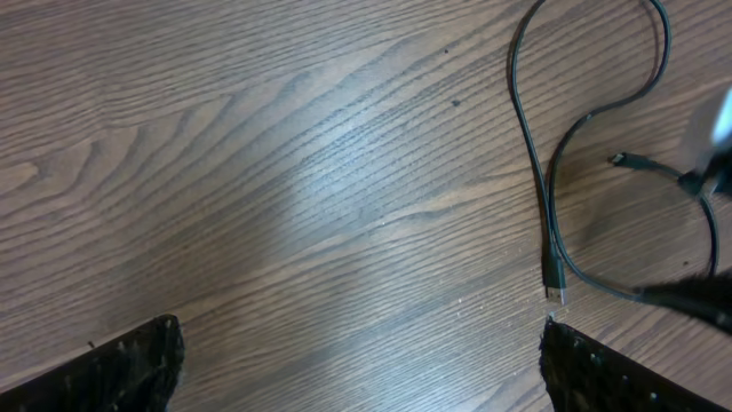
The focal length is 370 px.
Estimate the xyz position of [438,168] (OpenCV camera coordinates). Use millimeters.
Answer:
(54, -29, 287)

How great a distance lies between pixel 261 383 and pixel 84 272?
0.463ft

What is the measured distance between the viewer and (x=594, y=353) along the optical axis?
0.247ft

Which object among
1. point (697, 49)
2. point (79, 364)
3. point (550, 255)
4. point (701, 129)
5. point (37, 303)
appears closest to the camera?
point (79, 364)

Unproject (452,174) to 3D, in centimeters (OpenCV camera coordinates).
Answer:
(6.6, -2.5, 28.9)

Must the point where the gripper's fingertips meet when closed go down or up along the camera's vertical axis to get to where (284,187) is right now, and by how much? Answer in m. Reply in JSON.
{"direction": "up", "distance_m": 0.048}

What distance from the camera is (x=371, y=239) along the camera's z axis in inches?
10.97

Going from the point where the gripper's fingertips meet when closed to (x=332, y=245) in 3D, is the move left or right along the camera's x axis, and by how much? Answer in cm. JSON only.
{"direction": "left", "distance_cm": 2.5}

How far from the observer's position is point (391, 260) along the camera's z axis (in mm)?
282

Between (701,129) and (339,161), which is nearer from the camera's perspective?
(701,129)

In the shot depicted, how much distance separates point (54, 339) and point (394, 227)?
0.786 feet

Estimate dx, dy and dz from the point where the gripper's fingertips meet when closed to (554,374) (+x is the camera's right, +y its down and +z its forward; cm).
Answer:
(4.6, 0.7, -0.6)

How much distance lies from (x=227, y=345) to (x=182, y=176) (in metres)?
0.122

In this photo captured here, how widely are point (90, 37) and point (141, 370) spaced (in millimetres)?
255

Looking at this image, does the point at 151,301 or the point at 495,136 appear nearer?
the point at 151,301

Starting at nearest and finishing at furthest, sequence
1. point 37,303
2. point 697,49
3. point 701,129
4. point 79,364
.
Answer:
point 79,364, point 701,129, point 37,303, point 697,49

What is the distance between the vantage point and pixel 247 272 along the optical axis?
0.862 ft

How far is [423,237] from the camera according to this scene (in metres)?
0.286

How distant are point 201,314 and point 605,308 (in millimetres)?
328

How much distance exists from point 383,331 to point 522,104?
0.690 feet

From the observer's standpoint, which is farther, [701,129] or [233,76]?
[233,76]

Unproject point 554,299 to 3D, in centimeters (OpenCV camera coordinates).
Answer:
(15.6, 7.7, 30.9)

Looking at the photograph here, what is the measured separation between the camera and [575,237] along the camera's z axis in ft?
1.022

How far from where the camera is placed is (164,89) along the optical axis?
249mm

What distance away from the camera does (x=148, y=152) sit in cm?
24.8

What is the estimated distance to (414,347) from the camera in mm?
288

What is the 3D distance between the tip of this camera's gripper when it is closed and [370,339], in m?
0.197
